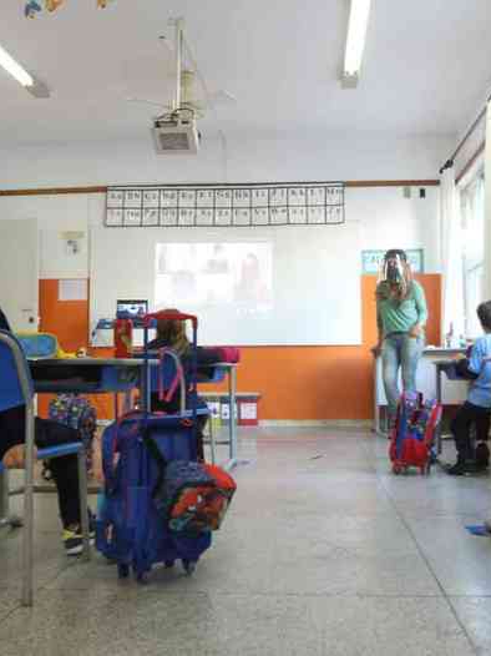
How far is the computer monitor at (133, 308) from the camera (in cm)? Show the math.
Edge pixels: (116, 308), (148, 308)
Actual size ≈ 35.8 cm
Size in pixels = 148 - 116 = 32 px
Focal length ≈ 610 px
Depth = focal length * actual size / size in pixels = 610 * 35.8 / 32 = 682.4 cm
